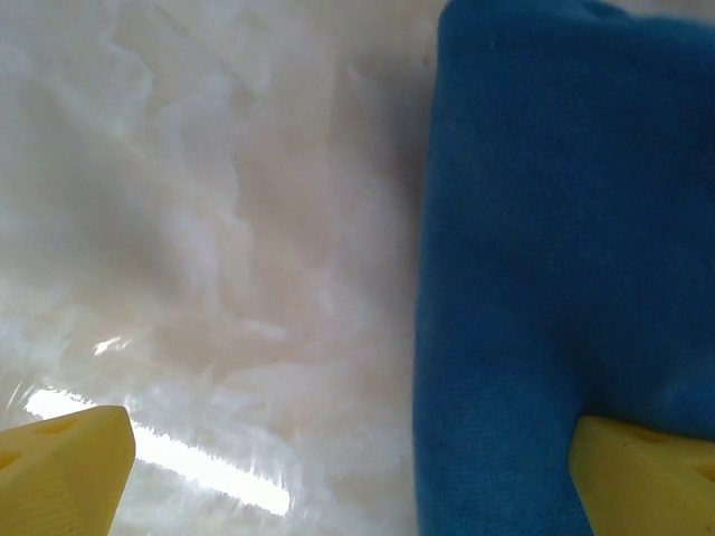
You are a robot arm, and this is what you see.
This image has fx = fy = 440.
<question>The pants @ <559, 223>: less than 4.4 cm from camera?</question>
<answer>No.</answer>
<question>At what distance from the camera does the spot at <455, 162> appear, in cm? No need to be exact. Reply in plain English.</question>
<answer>The range from the camera to the spot at <455, 162> is 10 cm.</answer>
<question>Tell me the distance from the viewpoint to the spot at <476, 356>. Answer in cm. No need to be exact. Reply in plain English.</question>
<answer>The distance from the camera to the spot at <476, 356> is 10 cm.</answer>
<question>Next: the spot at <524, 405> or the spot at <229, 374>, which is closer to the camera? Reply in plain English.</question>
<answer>When the spot at <524, 405> and the spot at <229, 374> are compared by distance to the camera, the closer is the spot at <524, 405>.</answer>
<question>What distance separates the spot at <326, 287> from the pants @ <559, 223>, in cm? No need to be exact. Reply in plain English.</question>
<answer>The distance separating the spot at <326, 287> and the pants @ <559, 223> is roughly 7 cm.</answer>
